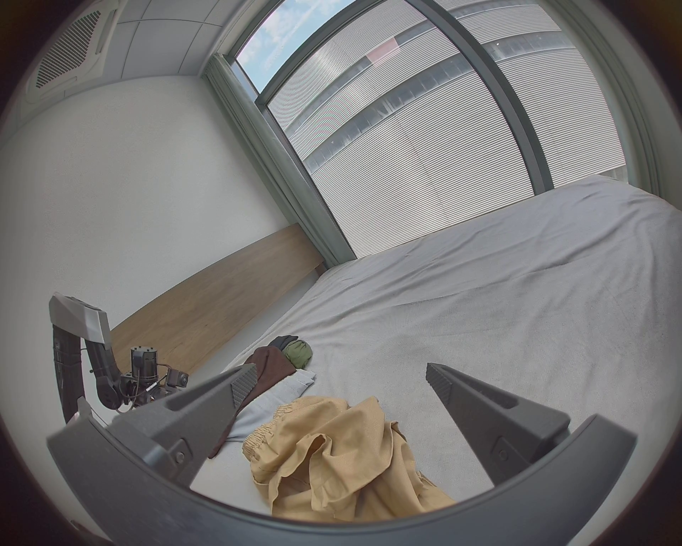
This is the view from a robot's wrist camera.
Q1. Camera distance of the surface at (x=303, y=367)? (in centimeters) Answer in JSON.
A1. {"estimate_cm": 52}

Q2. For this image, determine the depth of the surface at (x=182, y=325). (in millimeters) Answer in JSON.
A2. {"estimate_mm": 708}

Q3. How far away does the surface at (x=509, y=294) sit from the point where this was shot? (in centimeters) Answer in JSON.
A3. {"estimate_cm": 33}

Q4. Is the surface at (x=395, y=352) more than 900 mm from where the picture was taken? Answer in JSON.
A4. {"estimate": false}

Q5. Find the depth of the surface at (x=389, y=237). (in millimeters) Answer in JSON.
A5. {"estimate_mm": 1299}

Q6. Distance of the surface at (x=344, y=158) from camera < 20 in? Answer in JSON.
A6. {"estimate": false}

